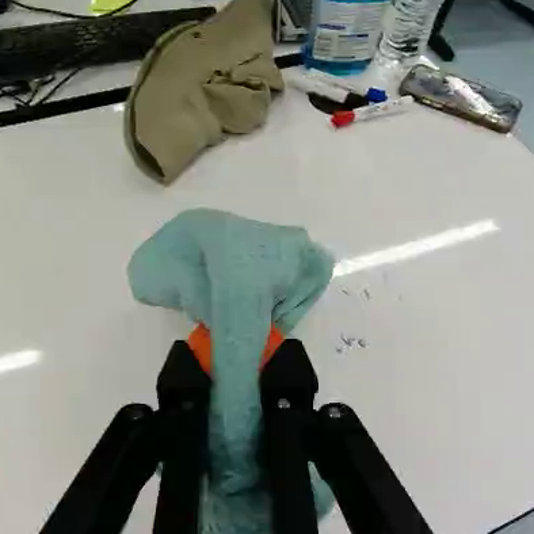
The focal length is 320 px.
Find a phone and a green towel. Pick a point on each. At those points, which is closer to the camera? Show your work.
Phone: at (489, 107), depth ≈ 45.1 cm
Green towel: at (243, 275), depth ≈ 13.7 cm
Compare the depths: 13.7 < 45.1
Answer: green towel
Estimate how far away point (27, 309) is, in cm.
31.8
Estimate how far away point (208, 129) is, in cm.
40.9
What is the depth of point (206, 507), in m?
0.114
